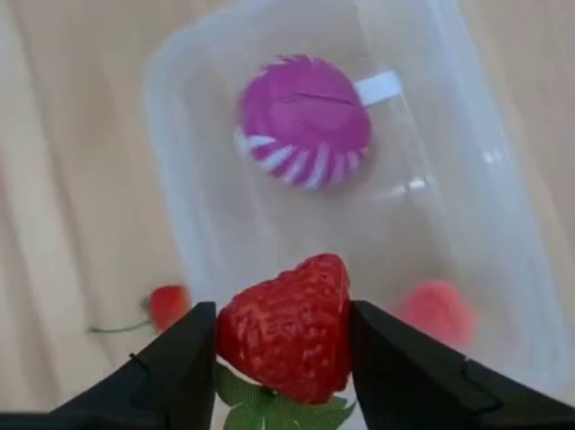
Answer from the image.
With the gripper opened to 0.031 metres, will the magenta ball fit between the fingers?
Answer:
no
Which is nearer in depth, the magenta ball or the red strawberry?
Answer:
the red strawberry
